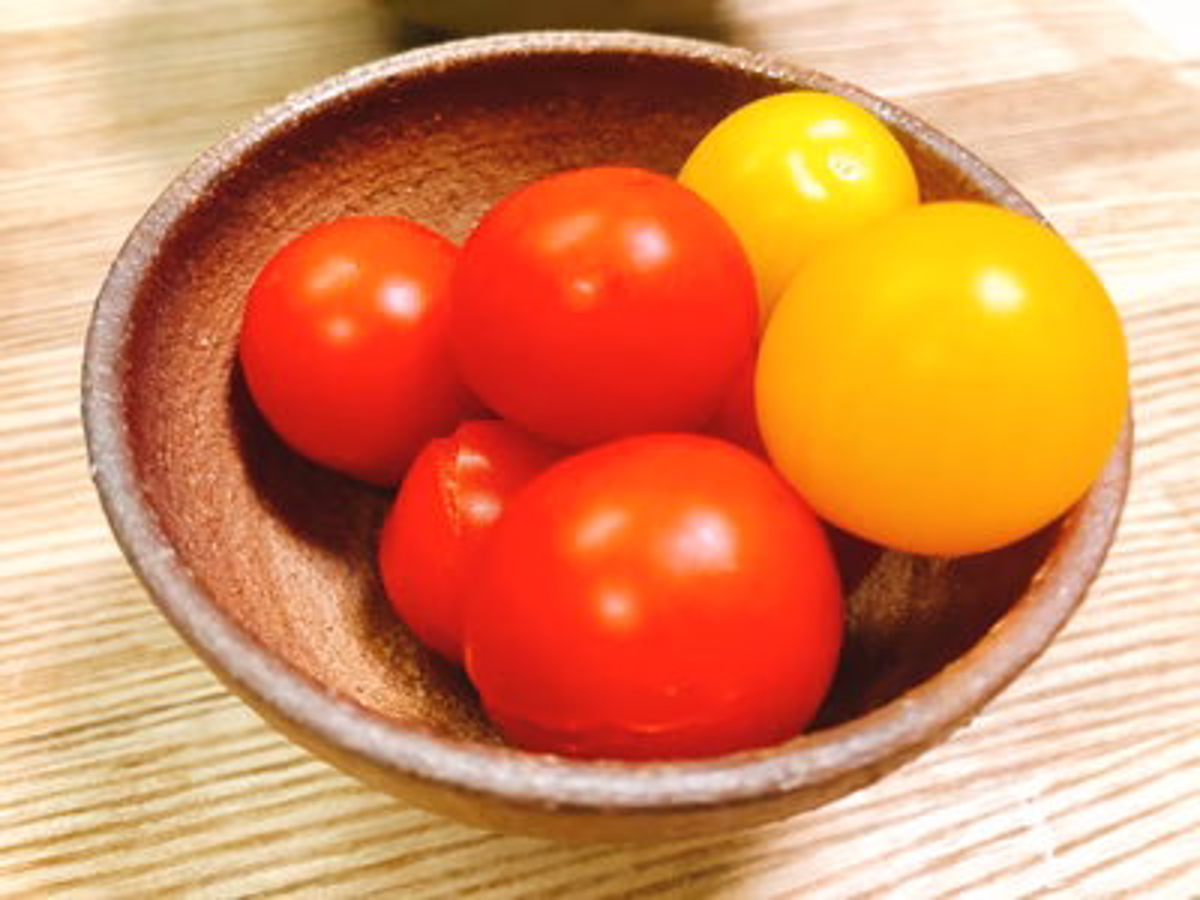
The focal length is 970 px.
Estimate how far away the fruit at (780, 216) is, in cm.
11.8
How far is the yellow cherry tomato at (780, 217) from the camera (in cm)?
11.8
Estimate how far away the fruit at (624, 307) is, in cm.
9.8
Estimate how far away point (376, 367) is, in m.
0.096
